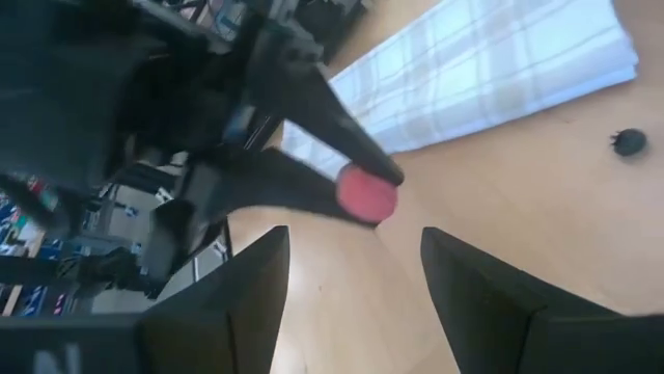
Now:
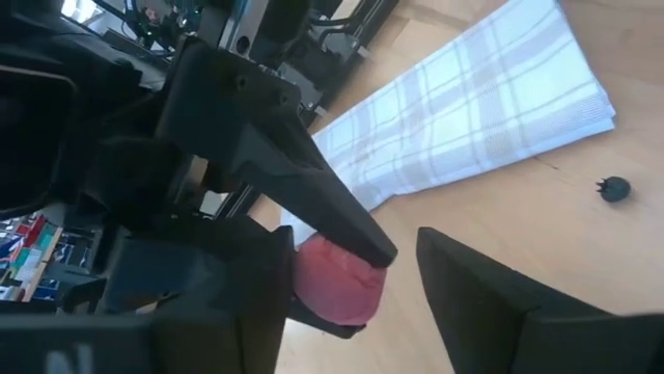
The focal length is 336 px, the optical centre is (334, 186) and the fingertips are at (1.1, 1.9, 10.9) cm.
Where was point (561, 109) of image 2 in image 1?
[578, 58]
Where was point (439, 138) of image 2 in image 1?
[445, 92]
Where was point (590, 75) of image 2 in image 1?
[614, 20]
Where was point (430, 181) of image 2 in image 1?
[433, 136]
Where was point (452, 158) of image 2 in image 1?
[458, 112]
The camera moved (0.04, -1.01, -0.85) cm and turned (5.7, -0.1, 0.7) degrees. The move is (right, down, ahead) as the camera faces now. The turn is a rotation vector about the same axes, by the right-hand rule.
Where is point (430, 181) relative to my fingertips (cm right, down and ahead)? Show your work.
Same point in image 1: (433, 136)
Lens distortion: small
Without the rotation = (433, 136) rotated by (-5.7, 0.1, -0.7) degrees = (432, 169)
Disparity in y = 169 − 181 = -12 px
Pixels from centre = 169 − 186 = -17 px
Depth = (focal length × move down − pixels from centre × move ahead) ÷ disparity = (336 × (-1.01) − (-17) × (-0.85)) ÷ (-12) = (-339.36 − 14.45) ÷ (-12) = -353.81 ÷ (-12) = 29.5 cm
Right of the camera = (x − centre x) × depth ÷ focal length = (430 − 334) × 29.5 ÷ 336 = 8.4 cm
Down from the camera = (y − centre y) × depth ÷ focal length = (181 − 186) × 29.5 ÷ 336 = -0.4 cm
From the fingertips = (right, down, depth) − fingertips = (8.4, -0.4, 29.5) − (1.1, 1.9, 10.9) = (7.3, -2.3, 18.6) cm
Would the fingertips close on that exact spot? no
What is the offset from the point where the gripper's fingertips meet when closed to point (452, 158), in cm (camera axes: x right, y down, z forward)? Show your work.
Same point in image 1: (458, 112)
Lens distortion: small
Without the rotation = (458, 112) rotated by (-5.7, 0.1, -0.7) degrees = (456, 145)
Disparity in y = 145 − 158 = -13 px
Pixels from centre = 145 − 186 = -41 px
Depth = (focal length × move down − pixels from centre × move ahead) ÷ disparity = (336 × (-1.01) − (-41) × (-0.85)) ÷ (-13) = (-339.36 − 34.85) ÷ (-13) = -374.21 ÷ (-13) = 28.8 cm
Right of the camera = (x − centre x) × depth ÷ focal length = (452 − 334) × 28.8 ÷ 336 = 10.1 cm
Down from the camera = (y − centre y) × depth ÷ focal length = (158 − 186) × 28.8 ÷ 336 = -2.4 cm
From the fingertips = (right, down, depth) − fingertips = (10.1, -2.4, 28.8) − (1.1, 1.9, 10.9) = (9.0, -4.3, 17.9) cm
Would the fingertips close on that exact spot? no
